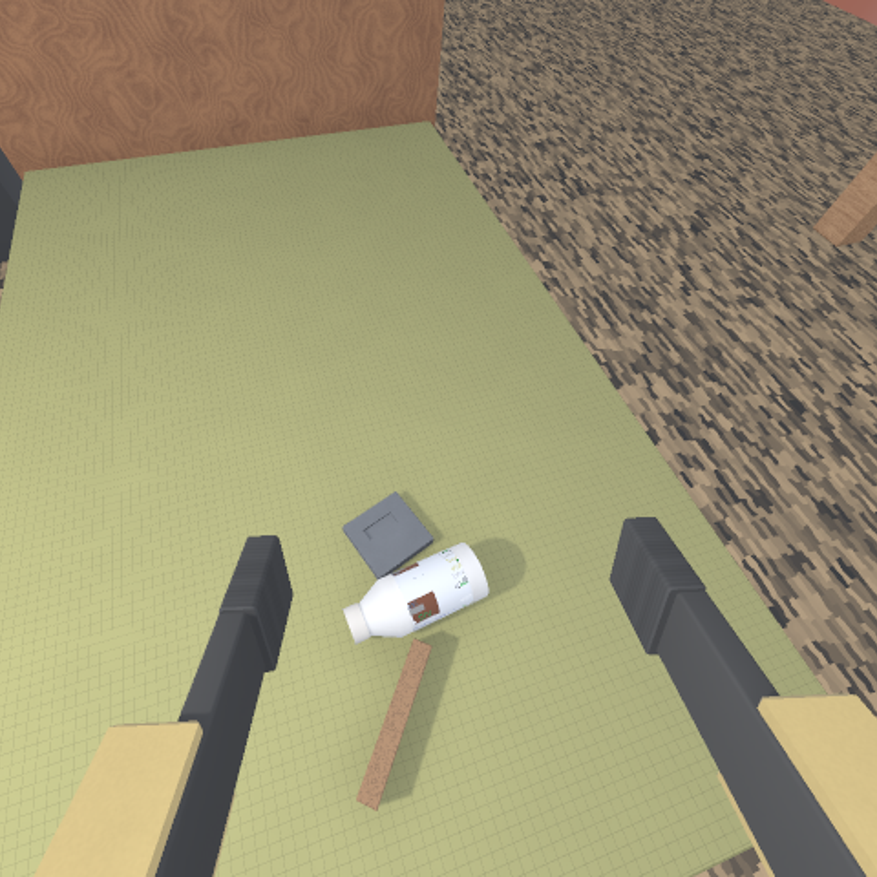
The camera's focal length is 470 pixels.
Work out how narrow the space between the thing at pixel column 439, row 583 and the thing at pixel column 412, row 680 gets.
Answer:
0.5 centimeters
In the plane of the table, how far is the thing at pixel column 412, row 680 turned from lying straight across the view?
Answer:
71 degrees
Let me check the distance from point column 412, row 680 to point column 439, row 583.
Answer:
7.6 centimeters
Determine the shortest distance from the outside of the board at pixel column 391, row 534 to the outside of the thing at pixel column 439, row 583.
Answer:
0.7 centimeters
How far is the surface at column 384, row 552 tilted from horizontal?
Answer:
0 degrees
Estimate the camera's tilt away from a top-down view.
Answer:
33 degrees
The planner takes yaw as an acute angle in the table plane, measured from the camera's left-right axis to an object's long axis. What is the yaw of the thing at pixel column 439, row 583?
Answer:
27 degrees
